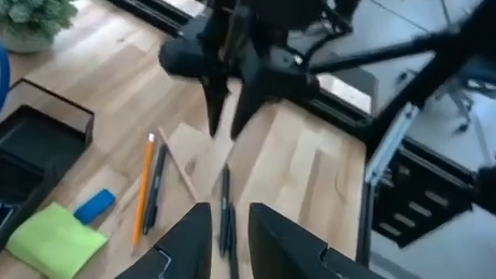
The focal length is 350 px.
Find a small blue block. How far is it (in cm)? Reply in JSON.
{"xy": [88, 211], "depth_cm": 39.7}
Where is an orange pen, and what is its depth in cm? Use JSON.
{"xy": [151, 136], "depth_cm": 50.9}
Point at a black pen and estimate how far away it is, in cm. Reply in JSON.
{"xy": [151, 207], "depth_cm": 42.8}
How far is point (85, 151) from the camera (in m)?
0.455
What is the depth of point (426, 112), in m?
2.779
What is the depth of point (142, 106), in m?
0.544
